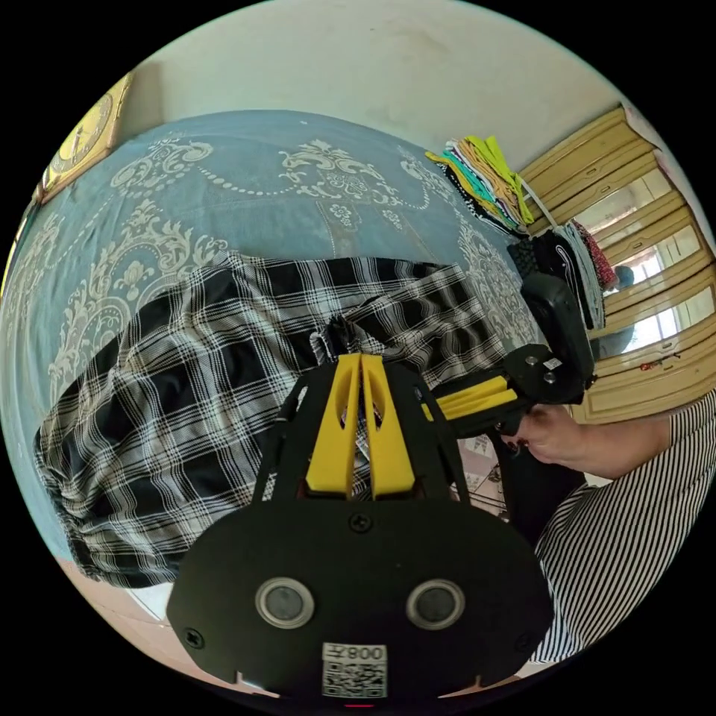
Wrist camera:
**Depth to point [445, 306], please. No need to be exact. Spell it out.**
Forty-eight centimetres

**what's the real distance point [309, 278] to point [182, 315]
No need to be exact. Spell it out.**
Twenty-two centimetres

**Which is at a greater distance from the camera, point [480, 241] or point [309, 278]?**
Point [480, 241]

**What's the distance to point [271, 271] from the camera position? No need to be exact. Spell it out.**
Thirty-one centimetres

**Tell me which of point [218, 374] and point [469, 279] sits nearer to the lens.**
Point [218, 374]

